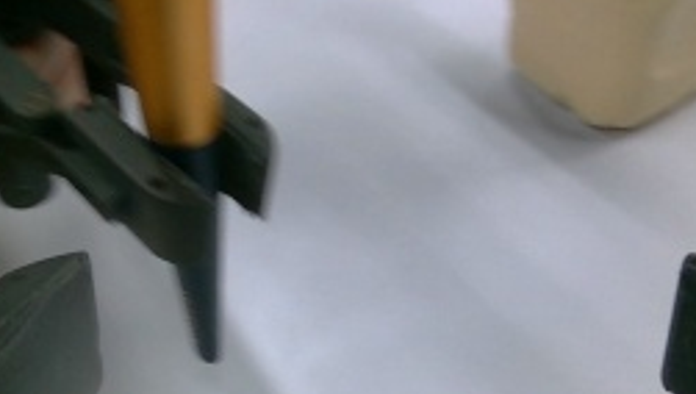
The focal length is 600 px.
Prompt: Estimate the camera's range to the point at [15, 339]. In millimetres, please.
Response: 59 mm.

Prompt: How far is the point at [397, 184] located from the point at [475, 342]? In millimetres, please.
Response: 86 mm.

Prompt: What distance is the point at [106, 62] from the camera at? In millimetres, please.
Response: 174 mm.

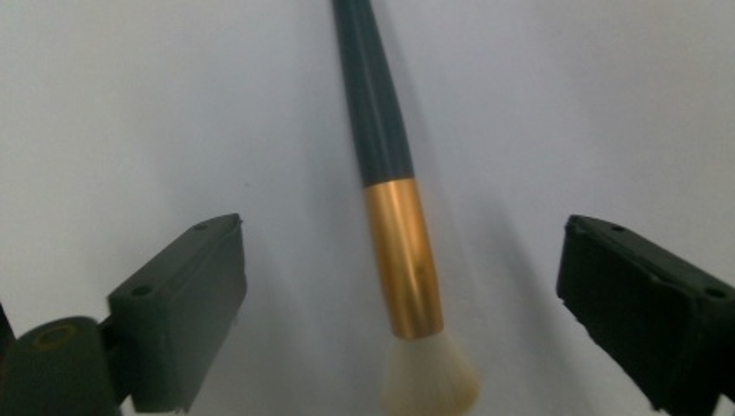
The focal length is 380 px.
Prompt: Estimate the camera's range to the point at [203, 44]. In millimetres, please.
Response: 131 mm.

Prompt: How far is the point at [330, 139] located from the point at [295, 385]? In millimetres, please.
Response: 88 mm.

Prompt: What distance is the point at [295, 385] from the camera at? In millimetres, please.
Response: 133 mm.

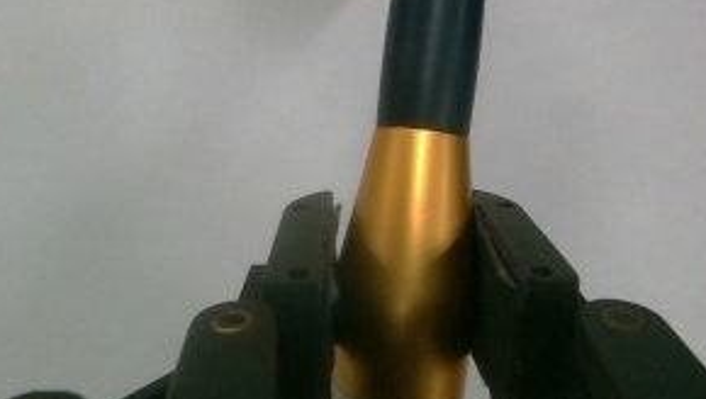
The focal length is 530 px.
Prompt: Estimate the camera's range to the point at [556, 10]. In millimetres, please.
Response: 231 mm.

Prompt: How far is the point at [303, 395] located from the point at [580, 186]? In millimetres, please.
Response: 164 mm.

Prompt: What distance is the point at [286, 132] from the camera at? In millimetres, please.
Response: 186 mm.

